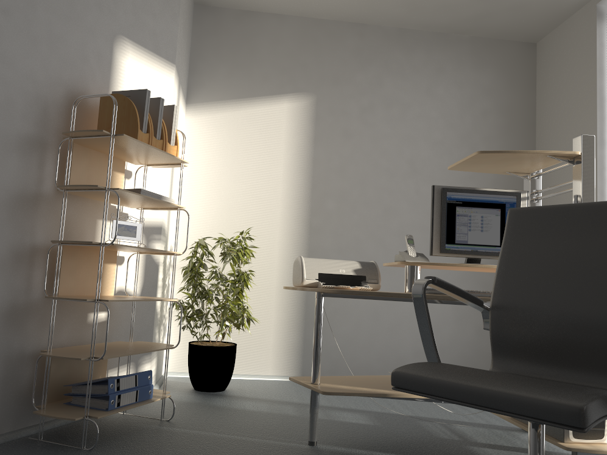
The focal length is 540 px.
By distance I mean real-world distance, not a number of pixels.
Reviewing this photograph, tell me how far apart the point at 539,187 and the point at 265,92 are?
2.30 m

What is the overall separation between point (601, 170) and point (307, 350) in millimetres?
2551

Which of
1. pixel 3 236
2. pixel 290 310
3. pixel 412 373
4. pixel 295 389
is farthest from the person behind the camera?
pixel 290 310

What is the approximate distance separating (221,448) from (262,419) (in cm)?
57

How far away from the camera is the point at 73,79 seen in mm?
2703

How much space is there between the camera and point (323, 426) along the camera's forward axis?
2.87 meters

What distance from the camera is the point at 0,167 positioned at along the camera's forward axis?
232 cm

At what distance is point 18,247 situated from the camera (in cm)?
241

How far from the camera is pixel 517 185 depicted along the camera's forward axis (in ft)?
15.2

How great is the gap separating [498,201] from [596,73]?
1838mm

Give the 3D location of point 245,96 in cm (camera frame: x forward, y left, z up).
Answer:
(441, 47, 107)

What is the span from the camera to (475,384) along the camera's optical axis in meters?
1.25

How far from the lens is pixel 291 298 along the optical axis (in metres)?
4.30

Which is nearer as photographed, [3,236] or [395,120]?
[3,236]

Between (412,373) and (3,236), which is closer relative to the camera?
(412,373)

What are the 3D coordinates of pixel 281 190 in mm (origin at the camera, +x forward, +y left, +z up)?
(4373, 177, 298)

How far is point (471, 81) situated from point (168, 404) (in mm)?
3552

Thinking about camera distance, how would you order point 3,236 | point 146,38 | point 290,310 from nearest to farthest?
1. point 3,236
2. point 146,38
3. point 290,310

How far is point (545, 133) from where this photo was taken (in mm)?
4559

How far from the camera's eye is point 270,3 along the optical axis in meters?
4.37

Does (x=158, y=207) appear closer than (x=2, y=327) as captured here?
No

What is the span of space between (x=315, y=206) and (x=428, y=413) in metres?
1.83

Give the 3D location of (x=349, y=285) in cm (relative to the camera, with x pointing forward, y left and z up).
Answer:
(280, -24, -30)
